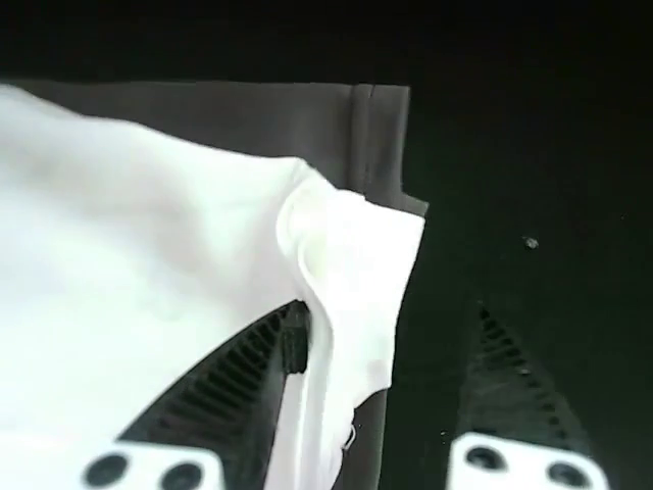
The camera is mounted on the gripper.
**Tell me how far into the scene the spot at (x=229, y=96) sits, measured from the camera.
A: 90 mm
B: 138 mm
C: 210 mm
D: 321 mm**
C: 210 mm

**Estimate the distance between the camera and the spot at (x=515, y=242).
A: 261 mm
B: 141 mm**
A: 261 mm

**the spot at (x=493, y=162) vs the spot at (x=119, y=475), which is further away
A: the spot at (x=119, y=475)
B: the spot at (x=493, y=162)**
B: the spot at (x=493, y=162)

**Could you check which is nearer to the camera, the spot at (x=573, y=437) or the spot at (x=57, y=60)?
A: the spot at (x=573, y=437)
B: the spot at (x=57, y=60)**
A: the spot at (x=573, y=437)

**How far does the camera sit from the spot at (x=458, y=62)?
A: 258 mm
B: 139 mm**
A: 258 mm

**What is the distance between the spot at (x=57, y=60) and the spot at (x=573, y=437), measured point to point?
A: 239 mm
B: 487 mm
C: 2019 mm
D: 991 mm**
A: 239 mm

